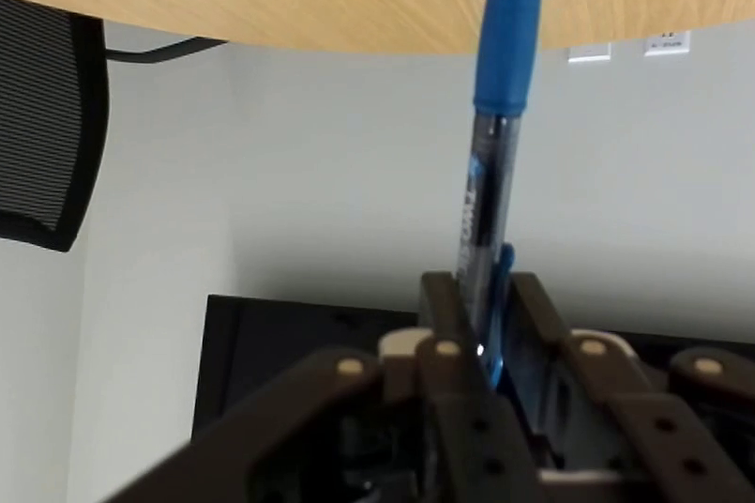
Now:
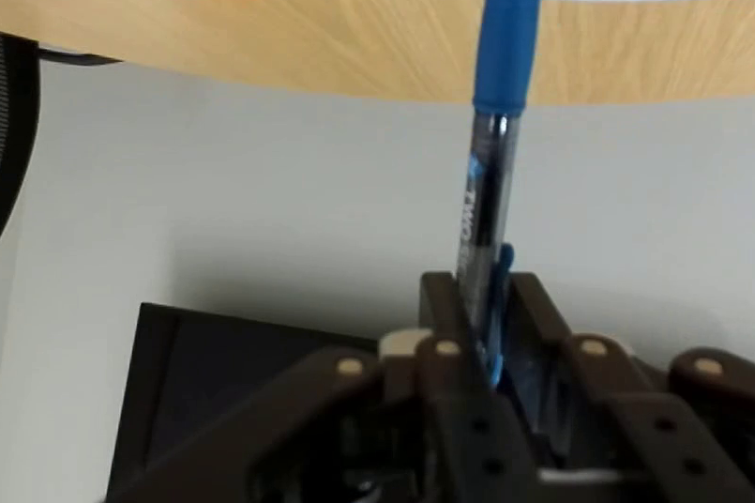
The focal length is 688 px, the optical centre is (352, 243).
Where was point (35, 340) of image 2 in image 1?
[108, 338]
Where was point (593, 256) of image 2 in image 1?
[653, 217]
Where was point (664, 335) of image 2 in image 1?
[730, 296]
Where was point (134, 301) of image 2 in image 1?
[202, 294]
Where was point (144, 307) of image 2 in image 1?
[211, 299]
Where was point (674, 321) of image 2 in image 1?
[742, 276]
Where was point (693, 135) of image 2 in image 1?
[749, 88]
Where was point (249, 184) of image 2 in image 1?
[304, 173]
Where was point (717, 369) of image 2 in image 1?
on the gripper
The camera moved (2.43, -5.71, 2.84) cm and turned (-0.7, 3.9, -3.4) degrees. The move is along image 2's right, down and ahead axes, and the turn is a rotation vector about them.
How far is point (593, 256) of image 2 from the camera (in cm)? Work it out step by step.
Match in image 1: (653, 217)
Lens distortion: small
Corrected for the turn = (653, 217) rotated by (0.7, -3.9, 3.4) degrees = (600, 225)
Parallax in y = 225 − 256 = -31 px
Pixels from centre = 225 − 243 = -18 px
Depth = (focal length × move down − pixels from centre × move ahead) / parallax = (688 × (-5.71) − (-18) × 2.84) / (-31) = (-3928.48 − (-51.12)) / (-31) = -3877.36 / (-31) = 125.1 cm
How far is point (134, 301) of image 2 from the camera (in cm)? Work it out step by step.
Match in image 1: (202, 294)
Lens distortion: small
Corrected for the turn = (202, 294) rotated by (0.7, -3.9, 3.4) degrees = (150, 276)
Parallax in y = 276 − 301 = -25 px
Pixels from centre = 276 − 243 = 33 px
Depth = (focal length × move down − pixels from centre × move ahead) / parallax = (688 × (-5.71) − 33 × 2.84) / (-25) = (-3928.48 − 93.72) / (-25) = -4022.2 / (-25) = 160.9 cm
